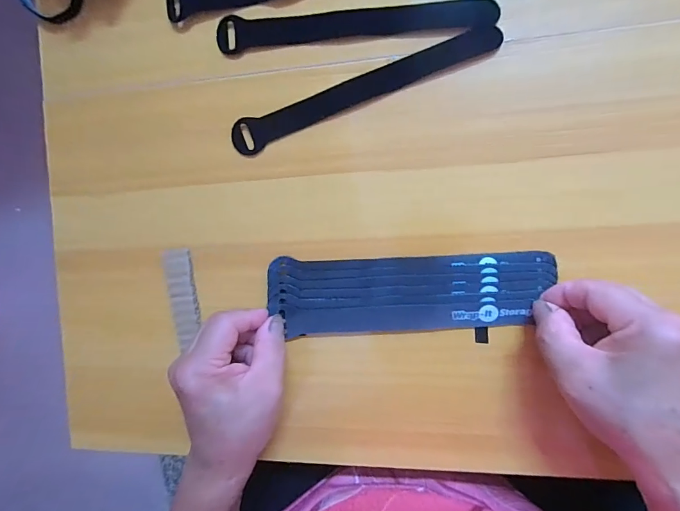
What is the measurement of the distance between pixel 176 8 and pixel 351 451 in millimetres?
359

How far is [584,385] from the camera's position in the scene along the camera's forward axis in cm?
21.7

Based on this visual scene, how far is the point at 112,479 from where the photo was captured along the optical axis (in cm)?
110.1

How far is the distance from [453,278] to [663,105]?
0.18 m

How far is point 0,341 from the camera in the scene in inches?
47.67

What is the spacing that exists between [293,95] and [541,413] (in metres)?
0.28

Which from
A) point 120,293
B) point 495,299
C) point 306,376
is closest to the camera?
point 495,299

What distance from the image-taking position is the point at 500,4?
0.872 ft

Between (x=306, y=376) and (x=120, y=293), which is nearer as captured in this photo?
(x=306, y=376)

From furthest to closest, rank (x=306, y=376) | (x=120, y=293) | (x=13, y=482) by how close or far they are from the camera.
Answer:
(x=13, y=482), (x=120, y=293), (x=306, y=376)

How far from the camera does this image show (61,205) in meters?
0.33

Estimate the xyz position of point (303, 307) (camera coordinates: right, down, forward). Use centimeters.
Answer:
(-2.7, 3.9, 29.5)

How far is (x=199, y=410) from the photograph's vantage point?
24.4 centimetres

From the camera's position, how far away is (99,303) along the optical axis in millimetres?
362

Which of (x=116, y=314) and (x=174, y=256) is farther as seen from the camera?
(x=116, y=314)

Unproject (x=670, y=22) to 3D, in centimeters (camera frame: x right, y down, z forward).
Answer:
(20.9, -14.7, 25.3)

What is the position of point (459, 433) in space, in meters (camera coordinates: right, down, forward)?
(0.089, 0.132, 0.296)

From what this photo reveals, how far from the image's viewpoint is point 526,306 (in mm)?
270

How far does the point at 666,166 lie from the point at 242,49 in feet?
1.00

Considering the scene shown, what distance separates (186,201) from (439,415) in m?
0.27

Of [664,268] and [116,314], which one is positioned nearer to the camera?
[664,268]

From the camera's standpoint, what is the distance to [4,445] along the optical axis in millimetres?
1058

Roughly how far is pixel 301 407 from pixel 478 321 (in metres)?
0.15
